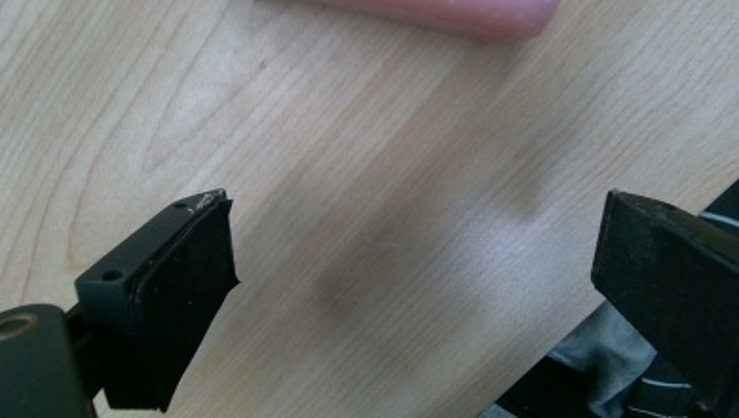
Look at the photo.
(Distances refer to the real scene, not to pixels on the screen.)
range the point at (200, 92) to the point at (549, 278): 114 mm
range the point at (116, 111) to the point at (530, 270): 127 mm
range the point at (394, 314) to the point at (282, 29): 87 mm
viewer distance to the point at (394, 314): 127 mm
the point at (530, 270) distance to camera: 123 mm
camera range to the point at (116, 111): 112 mm
